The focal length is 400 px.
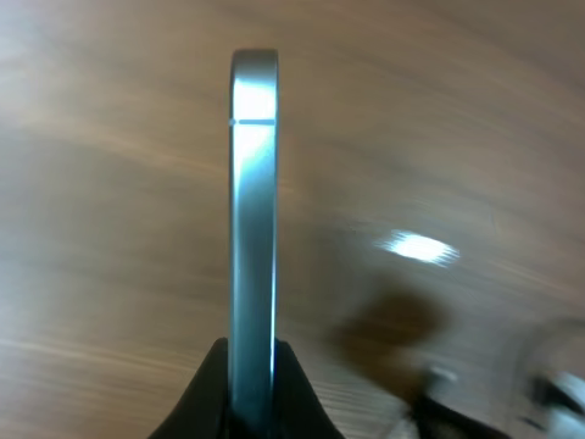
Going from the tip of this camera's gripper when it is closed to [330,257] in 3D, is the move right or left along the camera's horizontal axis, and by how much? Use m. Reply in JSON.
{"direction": "right", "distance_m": 0.037}

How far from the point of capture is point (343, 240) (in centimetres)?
29.4

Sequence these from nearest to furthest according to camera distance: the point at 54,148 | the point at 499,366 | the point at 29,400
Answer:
the point at 54,148 < the point at 29,400 < the point at 499,366

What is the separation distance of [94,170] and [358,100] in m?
0.18

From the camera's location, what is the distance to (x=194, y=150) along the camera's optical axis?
0.25m

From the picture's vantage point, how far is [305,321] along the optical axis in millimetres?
304

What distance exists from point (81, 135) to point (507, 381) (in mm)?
408

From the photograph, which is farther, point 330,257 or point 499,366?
point 499,366

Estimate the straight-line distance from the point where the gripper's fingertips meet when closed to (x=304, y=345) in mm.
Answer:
225

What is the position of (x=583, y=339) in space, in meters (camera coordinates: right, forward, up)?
(0.267, 0.388, -0.111)

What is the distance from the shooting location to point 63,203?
235mm

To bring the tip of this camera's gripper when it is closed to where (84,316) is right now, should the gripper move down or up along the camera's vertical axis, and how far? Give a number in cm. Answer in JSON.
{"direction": "down", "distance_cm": 3.2}

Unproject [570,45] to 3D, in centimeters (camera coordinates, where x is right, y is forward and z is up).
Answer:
(19.9, 30.1, 12.5)

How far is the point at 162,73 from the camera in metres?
0.23

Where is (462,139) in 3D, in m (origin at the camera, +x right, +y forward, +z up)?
(0.122, 0.298, 0.058)

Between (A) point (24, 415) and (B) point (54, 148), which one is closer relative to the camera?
(B) point (54, 148)

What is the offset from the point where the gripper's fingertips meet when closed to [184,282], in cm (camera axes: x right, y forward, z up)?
(-6.5, 17.5, -1.0)

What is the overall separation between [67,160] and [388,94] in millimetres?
212

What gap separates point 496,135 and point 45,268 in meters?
0.33

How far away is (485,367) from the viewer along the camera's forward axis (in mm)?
366

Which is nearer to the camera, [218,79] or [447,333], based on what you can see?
[218,79]

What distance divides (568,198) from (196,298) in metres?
0.30

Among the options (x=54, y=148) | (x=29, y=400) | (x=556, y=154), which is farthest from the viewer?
(x=556, y=154)

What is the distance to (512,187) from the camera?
321 mm

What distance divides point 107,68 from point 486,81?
254 mm

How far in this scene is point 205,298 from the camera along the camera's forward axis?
0.28 metres

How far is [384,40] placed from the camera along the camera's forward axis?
0.863 feet
